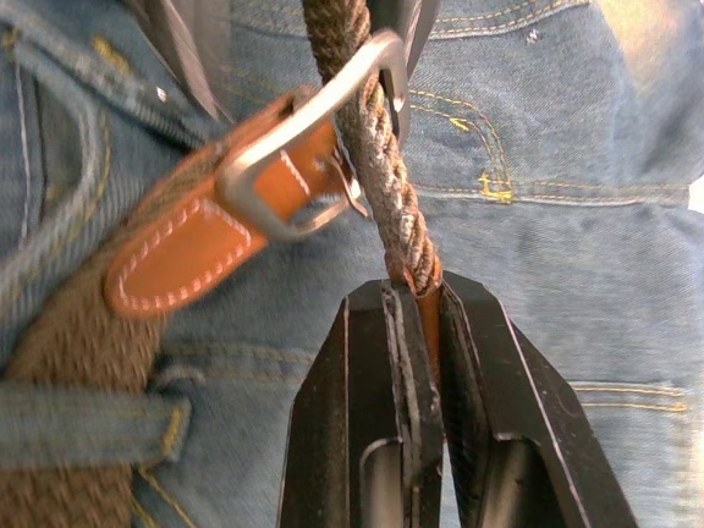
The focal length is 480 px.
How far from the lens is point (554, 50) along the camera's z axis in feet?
0.799

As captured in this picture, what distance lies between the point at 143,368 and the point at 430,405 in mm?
78

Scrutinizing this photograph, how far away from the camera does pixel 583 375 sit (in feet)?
0.607

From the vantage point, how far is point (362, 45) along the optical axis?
82 millimetres

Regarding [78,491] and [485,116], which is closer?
[78,491]

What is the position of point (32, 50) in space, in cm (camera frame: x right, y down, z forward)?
(-8.5, -5.7, 12.9)

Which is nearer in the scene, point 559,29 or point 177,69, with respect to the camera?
point 177,69

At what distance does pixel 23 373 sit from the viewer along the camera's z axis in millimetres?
95

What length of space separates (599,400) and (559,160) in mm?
109

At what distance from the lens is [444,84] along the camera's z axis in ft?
0.673

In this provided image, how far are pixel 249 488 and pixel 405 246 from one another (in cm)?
8.5

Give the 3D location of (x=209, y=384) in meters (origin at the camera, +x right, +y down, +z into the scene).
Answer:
(-0.038, 0.033, 0.130)

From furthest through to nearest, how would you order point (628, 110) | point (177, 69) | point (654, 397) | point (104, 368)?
1. point (628, 110)
2. point (654, 397)
3. point (104, 368)
4. point (177, 69)

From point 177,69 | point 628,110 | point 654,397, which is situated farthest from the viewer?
point 628,110

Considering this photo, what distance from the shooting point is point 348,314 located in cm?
7.5

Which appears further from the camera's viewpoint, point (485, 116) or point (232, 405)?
point (485, 116)

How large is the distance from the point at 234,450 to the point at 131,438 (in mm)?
29

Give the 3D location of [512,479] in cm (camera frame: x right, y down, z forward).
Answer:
(2.0, 2.7, 5.9)

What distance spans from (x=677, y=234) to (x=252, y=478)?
23.9 cm

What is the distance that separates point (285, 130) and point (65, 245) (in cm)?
6.4

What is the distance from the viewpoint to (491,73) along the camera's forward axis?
22.0 centimetres

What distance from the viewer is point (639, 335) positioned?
20.4 centimetres

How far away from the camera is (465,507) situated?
6.9 centimetres
